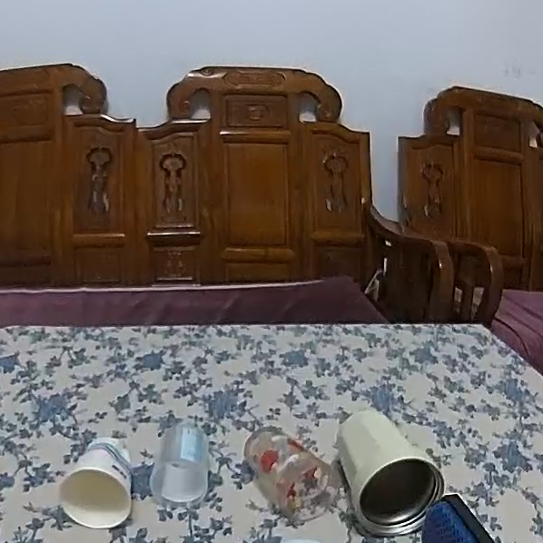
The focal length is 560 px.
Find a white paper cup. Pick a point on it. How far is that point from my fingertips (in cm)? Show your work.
Where the fingertips would meet: at (199, 493), depth ≈ 13.1 cm
White paper cup: at (98, 486), depth ≈ 52.1 cm
Forward = object depth − fingertip depth = 52.1 − 13.1 = 39.0 cm
Right of the fingertips ≈ -9.8 cm
Down from the fingertips ≈ 9.9 cm
Straight-line distance = √(forward² + right² + down²) = √(39.0² + (-9.8)² + 9.9²) = 41.4 cm
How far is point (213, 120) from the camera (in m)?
1.570
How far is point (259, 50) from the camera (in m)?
1.522
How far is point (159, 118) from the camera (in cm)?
160.0
